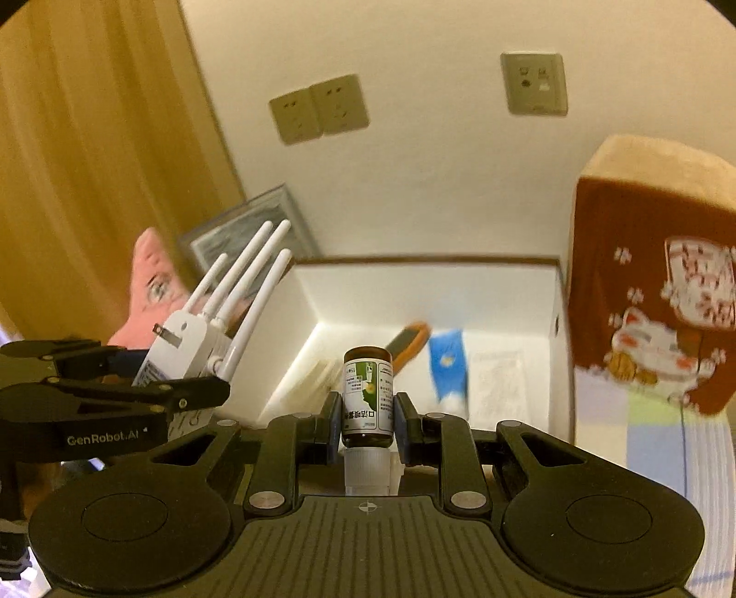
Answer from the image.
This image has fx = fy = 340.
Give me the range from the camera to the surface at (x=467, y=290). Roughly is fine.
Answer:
39cm
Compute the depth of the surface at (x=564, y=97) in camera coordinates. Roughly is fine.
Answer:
33cm
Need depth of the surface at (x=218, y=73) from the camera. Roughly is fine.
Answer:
48cm
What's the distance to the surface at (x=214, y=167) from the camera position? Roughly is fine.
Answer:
57cm
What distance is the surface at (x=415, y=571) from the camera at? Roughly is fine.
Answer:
4cm
